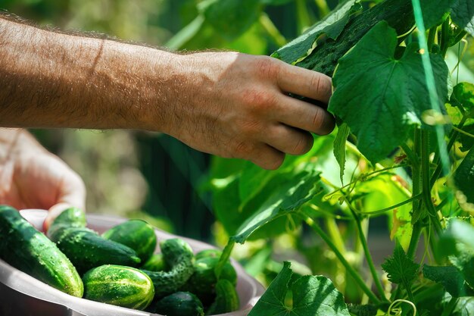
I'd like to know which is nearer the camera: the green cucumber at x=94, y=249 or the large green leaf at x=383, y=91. the large green leaf
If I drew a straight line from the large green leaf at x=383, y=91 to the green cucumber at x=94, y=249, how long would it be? 37.4cm
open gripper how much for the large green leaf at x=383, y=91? 10.1cm
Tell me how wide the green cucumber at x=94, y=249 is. 3.9cm
